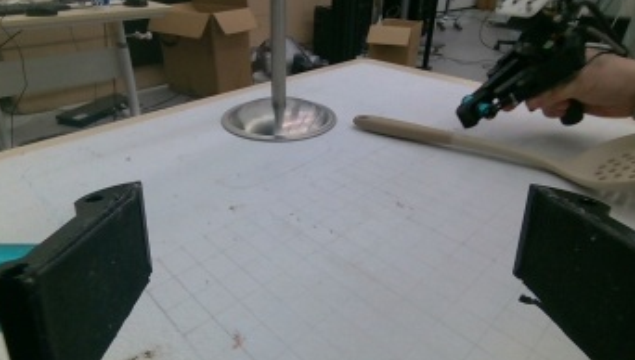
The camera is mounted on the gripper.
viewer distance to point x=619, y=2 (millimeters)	3170
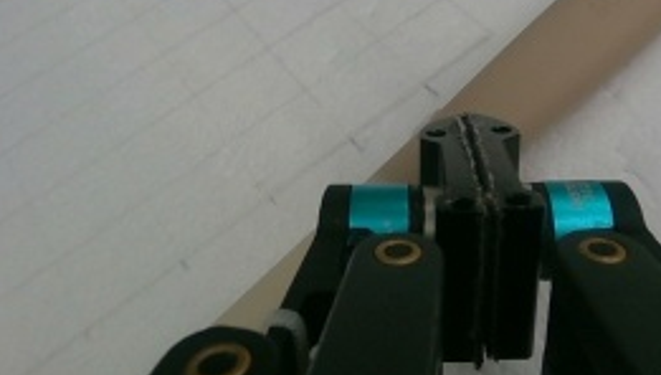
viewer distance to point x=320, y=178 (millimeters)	130
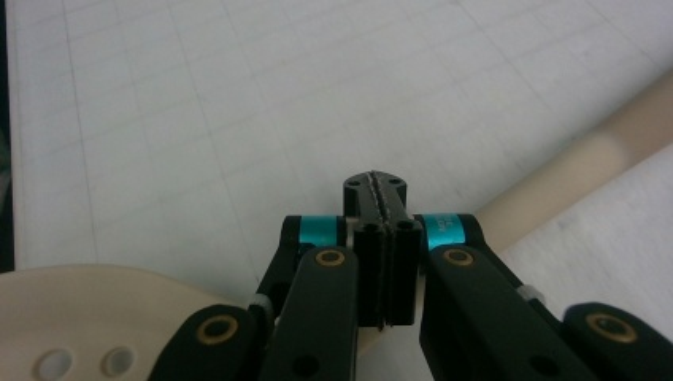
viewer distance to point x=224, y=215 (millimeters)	118
